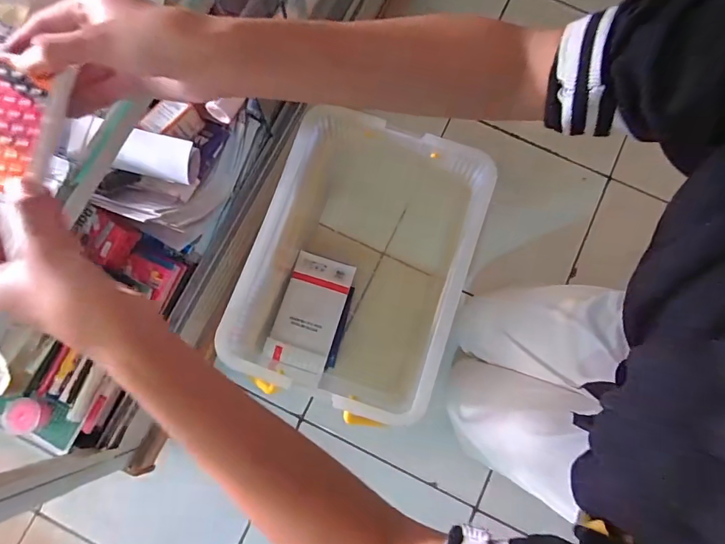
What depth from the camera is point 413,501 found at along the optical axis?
671 mm

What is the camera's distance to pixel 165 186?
21.99 inches

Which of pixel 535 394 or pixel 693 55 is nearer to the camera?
pixel 693 55

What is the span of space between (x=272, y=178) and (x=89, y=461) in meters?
0.391

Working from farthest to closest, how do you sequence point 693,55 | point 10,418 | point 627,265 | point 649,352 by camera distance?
point 627,265
point 10,418
point 649,352
point 693,55

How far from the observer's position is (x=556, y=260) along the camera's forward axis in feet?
2.462

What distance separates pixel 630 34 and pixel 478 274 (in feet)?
1.792

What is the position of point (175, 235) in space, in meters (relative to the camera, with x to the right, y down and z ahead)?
(-0.236, -0.046, 0.568)

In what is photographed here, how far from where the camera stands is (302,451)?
0.286m

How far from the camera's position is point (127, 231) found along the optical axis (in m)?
0.552

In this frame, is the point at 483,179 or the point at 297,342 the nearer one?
the point at 483,179

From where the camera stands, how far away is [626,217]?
0.648 metres

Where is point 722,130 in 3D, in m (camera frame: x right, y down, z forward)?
(0.200, -0.078, 0.249)

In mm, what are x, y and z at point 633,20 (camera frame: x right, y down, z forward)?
(150, -139, 248)

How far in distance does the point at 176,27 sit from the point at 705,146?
307 mm

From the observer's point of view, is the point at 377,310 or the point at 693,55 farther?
the point at 377,310

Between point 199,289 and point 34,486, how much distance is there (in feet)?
0.851

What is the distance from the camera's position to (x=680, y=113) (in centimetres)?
25.4

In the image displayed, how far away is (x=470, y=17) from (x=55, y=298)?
0.300 meters

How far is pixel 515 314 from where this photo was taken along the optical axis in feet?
2.023

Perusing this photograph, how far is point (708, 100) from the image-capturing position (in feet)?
0.805

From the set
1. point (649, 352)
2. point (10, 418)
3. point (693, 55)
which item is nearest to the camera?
point (693, 55)

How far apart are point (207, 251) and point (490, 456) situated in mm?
467
